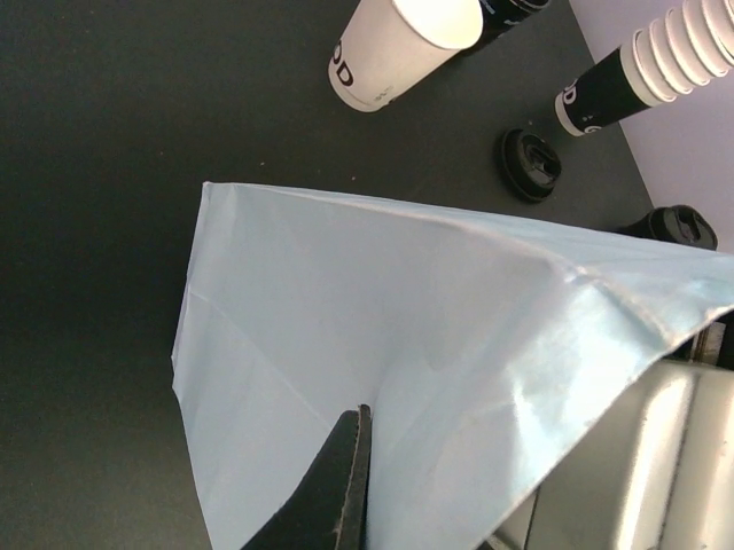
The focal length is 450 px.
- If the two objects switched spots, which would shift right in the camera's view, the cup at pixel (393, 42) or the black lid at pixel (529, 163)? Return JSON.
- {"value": "the cup"}
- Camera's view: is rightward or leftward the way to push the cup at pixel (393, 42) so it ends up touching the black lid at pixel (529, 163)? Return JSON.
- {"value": "rightward"}
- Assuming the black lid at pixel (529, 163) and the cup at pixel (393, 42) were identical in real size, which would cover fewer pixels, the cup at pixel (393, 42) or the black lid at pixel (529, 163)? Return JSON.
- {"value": "the black lid"}
